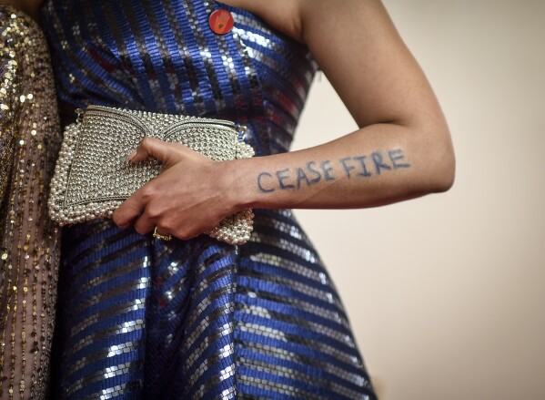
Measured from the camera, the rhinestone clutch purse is 94.9 cm away.
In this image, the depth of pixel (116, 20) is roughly 98.4 cm.
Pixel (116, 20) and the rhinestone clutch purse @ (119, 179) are 17.9 cm apart.
